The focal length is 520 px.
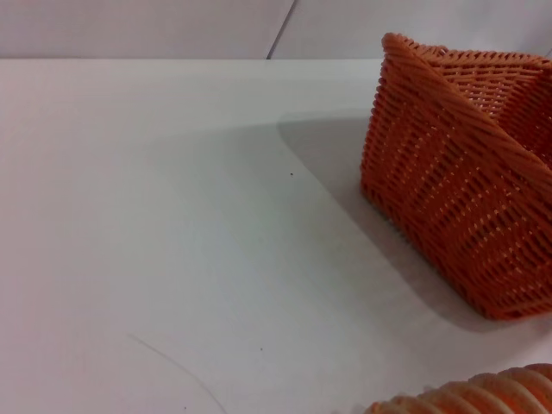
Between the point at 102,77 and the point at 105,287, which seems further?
the point at 102,77

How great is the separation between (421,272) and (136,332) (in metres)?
0.19

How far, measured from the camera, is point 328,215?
1.073ft

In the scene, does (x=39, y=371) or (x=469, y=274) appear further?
(x=469, y=274)

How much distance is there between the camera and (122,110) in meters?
0.31

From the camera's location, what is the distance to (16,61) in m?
0.30

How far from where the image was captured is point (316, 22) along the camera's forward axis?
0.46m

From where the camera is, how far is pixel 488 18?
675 mm

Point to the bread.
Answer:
(483, 398)

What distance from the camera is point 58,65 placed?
1.045 feet

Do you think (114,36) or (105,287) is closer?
(105,287)

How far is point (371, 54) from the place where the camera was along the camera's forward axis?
56.9cm

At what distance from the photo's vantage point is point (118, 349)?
0.662 feet

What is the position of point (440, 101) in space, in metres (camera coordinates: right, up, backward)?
(0.089, 0.056, -0.276)

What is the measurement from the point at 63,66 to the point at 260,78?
159 mm

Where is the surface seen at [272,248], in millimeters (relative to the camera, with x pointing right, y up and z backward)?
(1, -21, -281)

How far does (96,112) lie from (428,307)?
0.720ft

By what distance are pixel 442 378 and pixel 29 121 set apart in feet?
0.81
